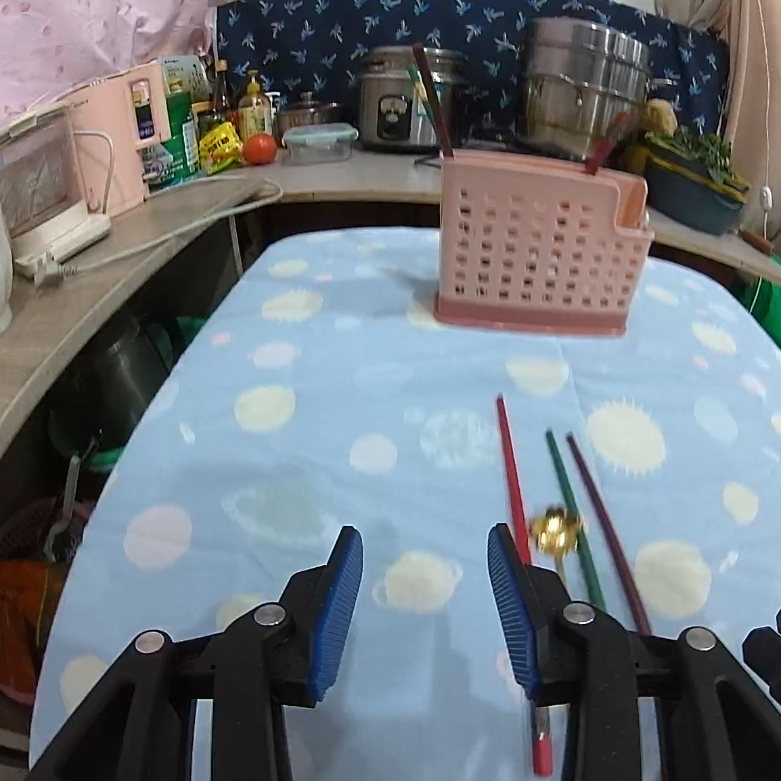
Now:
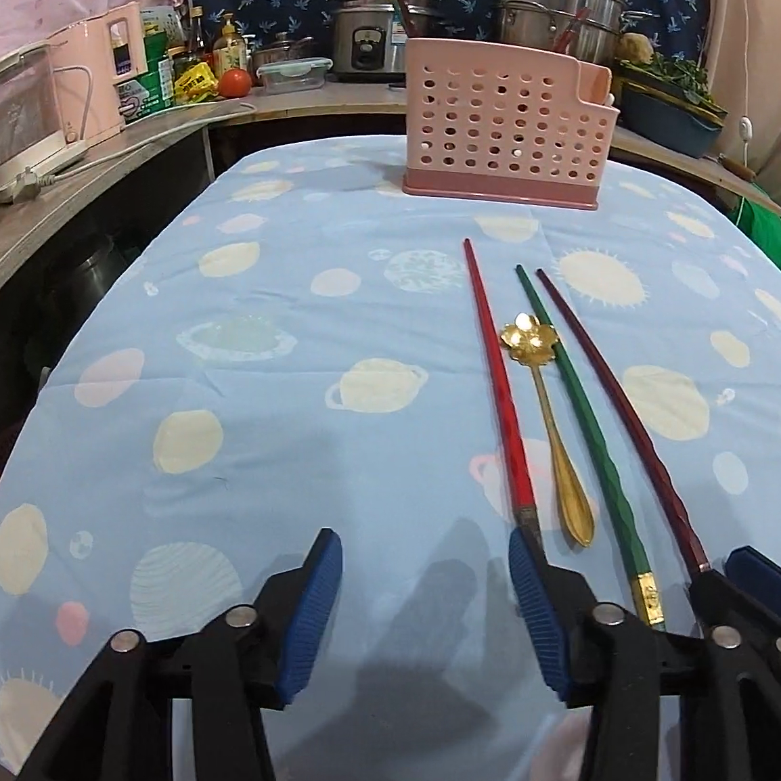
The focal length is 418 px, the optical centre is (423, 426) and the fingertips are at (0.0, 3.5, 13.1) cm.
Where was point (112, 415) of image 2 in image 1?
[168, 583]
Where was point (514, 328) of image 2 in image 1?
[542, 526]
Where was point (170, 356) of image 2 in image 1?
[217, 523]
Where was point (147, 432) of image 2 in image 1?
[206, 608]
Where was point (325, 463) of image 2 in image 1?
[376, 651]
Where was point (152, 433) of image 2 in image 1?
[213, 610]
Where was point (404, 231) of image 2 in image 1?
[437, 382]
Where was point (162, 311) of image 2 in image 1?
[202, 463]
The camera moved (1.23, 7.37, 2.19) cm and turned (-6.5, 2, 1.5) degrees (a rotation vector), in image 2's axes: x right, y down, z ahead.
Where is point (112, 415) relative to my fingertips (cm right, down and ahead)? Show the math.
In image 1: (168, 583)
Lens distortion: too large to triangulate
Depth ≈ 16.7 cm
Right of the camera ≈ -15.6 cm
Down from the camera ≈ -0.5 cm
Offset = (right, down, depth) - fingertips = (-15.6, -0.5, 16.7) - (0.0, 3.5, 13.1) = (-15.6, -4.0, 3.6) cm
If I closed now, would that point be between the fingertips? no
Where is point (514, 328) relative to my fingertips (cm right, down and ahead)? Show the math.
In image 1: (542, 526)
Lens distortion: small
Corrected for the turn = (542, 526) rotated by (6.5, -2, -1.5) degrees = (526, 473)
Disparity in y = 473 - 328 = 145 px
Pixels from centre = 473 - 426 = 47 px
Depth = (focal length * move down - pixels from centre * move ahead) / disparity = (418 * 7.37 - 47 * 2.19) / 145 = (3080.66 - 102.93) / 145 = 2977.73 / 145 = 20.5 cm
Right of the camera ≈ 4.6 cm
Down from the camera ≈ -5.0 cm
Offset = (right, down, depth) - fingertips = (4.6, -5.0, 20.5) - (0.0, 3.5, 13.1) = (4.6, -8.5, 7.4) cm
If I closed now, would that point be between the fingertips? no
